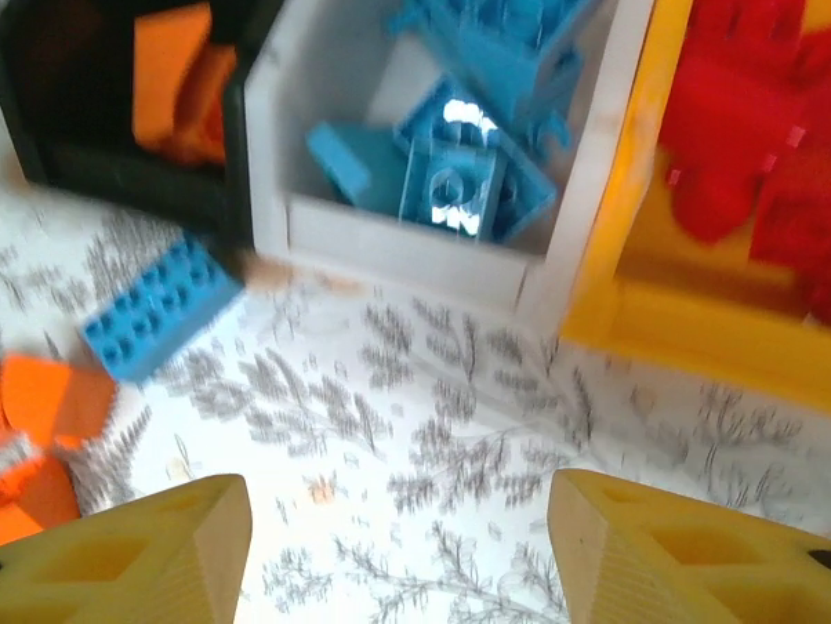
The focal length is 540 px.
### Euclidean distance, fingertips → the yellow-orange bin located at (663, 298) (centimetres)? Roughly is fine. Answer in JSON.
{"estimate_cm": 12}

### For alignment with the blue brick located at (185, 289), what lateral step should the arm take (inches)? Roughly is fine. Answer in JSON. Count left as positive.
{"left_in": 3}

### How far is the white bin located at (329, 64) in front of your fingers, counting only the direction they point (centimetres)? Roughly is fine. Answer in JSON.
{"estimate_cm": 16}

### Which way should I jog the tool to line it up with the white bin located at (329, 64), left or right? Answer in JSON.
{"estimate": "left"}

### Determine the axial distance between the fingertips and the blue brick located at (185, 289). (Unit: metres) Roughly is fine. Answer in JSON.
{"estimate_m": 0.14}

